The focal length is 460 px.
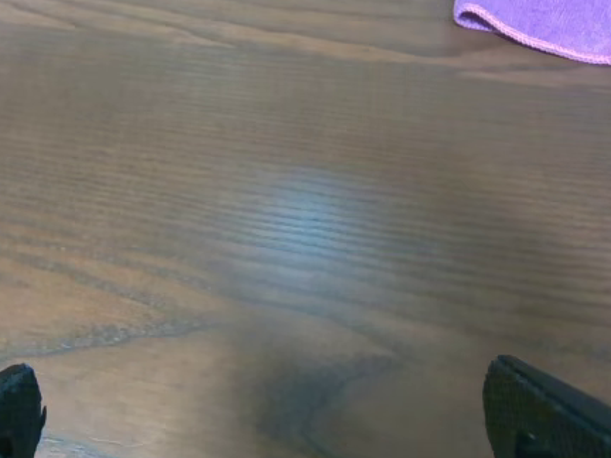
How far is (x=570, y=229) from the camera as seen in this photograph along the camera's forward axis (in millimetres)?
235

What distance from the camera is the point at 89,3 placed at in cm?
30.2

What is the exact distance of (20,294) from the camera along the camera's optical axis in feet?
0.635

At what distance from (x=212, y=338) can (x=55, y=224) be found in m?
0.099

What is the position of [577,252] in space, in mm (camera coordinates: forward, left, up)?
(229, -126, -11)

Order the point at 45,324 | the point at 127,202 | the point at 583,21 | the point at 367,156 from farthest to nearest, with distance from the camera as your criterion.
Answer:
the point at 583,21 > the point at 367,156 > the point at 127,202 > the point at 45,324

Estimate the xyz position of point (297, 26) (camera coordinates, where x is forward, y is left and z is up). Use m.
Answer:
(0.301, 0.006, 0.133)

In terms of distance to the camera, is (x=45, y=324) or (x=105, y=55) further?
(x=105, y=55)

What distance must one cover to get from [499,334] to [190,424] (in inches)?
5.28

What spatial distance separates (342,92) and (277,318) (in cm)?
14.3

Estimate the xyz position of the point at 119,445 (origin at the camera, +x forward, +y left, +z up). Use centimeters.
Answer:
(16.7, 7.1, -8.3)

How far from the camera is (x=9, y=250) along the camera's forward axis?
0.204m

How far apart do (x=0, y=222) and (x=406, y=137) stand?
0.216m

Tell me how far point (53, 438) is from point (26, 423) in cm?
10.0

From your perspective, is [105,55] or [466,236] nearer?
[466,236]

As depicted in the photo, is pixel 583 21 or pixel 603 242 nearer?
pixel 603 242

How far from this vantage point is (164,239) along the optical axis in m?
0.214

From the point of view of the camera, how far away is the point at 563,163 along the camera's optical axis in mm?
257

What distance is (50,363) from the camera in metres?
0.180

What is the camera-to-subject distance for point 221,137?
24.9 cm

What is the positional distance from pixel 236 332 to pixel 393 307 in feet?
0.228

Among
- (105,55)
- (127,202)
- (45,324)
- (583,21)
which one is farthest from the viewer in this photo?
(583,21)

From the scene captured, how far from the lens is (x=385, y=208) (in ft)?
0.766
